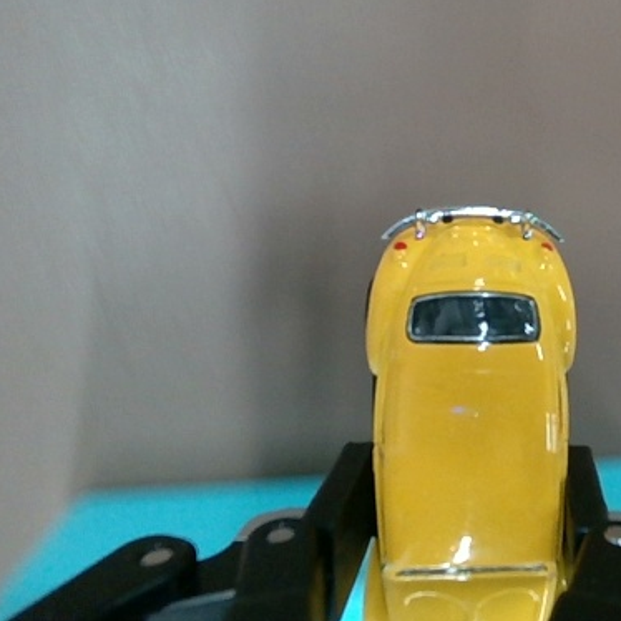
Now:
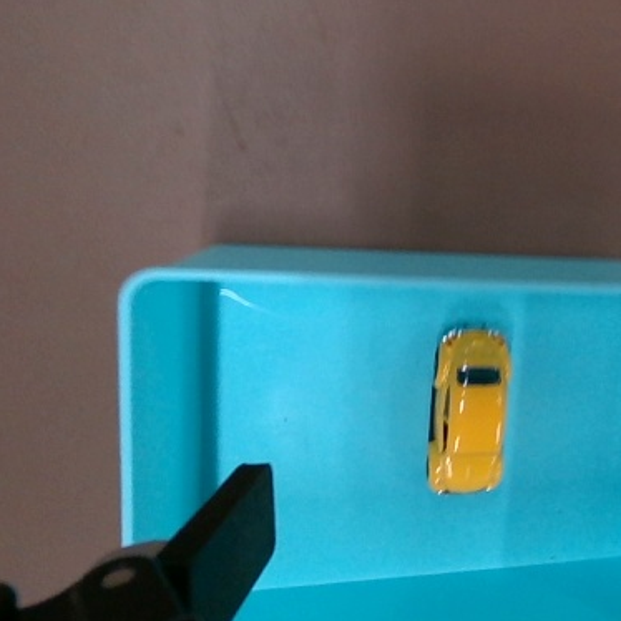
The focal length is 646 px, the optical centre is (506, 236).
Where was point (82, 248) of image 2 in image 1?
out of view
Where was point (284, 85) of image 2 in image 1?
[192, 299]
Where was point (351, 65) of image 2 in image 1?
[276, 272]
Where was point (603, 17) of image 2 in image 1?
[570, 205]
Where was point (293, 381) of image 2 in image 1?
out of view
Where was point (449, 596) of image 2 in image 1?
out of view
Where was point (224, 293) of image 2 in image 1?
hidden
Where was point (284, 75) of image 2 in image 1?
[192, 287]
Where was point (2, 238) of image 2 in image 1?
out of view
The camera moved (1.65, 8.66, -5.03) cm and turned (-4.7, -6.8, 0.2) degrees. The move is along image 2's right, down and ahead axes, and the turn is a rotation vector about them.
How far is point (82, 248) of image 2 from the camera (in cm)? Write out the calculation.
Same point in image 1: out of view, so can't triangulate
Estimated depth: about 33.9 cm
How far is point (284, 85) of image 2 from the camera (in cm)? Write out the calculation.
Same point in image 1: (192, 299)
Lens distortion: small
Without the rotation = (192, 299) rotated by (4.7, 6.8, -0.2) degrees = (283, 245)
Disparity in y = 245 - 85 = 160 px
Pixels from centre = 245 - 236 = 9 px
Depth = (focal length * move down - pixels from centre * move ahead) / disparity = (646 * 8.66 - 9 * (-5.03)) / 160 = (5594.36 - (-45.27)) / 160 = 5639.63 / 160 = 35.2 cm
